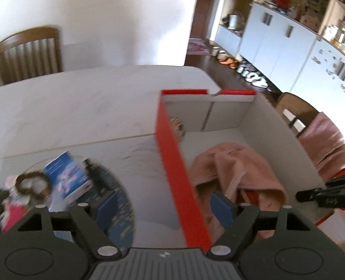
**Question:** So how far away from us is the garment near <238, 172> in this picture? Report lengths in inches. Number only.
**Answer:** 9.7

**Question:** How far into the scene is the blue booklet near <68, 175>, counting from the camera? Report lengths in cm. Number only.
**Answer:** 26.7

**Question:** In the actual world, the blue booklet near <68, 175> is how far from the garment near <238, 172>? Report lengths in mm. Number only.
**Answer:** 252

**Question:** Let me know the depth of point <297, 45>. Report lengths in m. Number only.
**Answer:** 1.479

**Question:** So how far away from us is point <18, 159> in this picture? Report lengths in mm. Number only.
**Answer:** 292

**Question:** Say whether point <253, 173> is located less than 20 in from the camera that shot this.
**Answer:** Yes

